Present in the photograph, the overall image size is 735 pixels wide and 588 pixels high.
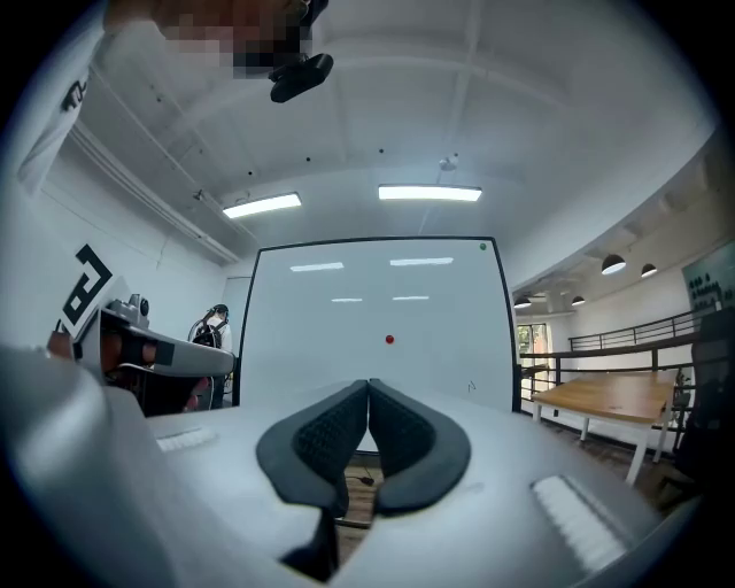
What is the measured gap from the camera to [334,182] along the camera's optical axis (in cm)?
235.5

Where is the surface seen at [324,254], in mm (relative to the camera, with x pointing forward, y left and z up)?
(753, 194, 166)

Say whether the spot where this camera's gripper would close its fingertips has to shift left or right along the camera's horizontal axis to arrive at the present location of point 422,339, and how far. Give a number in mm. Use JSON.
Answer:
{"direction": "right", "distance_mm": 202}

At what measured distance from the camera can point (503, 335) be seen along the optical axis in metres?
0.560

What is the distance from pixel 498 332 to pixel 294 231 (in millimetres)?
3660

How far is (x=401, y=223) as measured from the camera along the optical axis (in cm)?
307.5

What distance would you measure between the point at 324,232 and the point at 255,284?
2.852m

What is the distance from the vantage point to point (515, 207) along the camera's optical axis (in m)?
2.330

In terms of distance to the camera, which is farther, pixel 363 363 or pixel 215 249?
pixel 215 249

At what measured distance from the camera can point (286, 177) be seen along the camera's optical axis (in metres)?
2.235

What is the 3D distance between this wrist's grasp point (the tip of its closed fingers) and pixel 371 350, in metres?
0.527

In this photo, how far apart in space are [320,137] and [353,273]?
220.4 cm

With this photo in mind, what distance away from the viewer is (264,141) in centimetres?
167.7

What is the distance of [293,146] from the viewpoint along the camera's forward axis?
5.920ft

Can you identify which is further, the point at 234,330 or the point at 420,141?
the point at 234,330

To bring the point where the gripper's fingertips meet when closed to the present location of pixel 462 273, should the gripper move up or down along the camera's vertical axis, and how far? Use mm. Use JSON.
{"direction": "up", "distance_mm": 124}

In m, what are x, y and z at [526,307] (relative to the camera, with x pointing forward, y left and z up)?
(2.582, -2.972, -0.296)

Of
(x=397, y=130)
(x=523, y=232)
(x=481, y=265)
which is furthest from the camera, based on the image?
(x=523, y=232)

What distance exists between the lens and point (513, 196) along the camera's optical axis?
216.5cm

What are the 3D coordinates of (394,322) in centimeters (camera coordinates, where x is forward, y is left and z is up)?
(62.9, -9.8, -11.3)

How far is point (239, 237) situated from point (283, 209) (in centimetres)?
133.3

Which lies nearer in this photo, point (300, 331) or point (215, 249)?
point (300, 331)

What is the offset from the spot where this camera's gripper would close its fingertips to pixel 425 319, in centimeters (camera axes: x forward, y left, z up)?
(51.2, -22.0, -5.2)

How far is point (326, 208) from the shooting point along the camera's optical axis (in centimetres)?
281.3

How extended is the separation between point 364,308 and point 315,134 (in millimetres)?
2371

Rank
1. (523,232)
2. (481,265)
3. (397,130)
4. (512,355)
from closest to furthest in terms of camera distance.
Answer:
1. (512,355)
2. (481,265)
3. (397,130)
4. (523,232)

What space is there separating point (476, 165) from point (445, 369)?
8.969ft
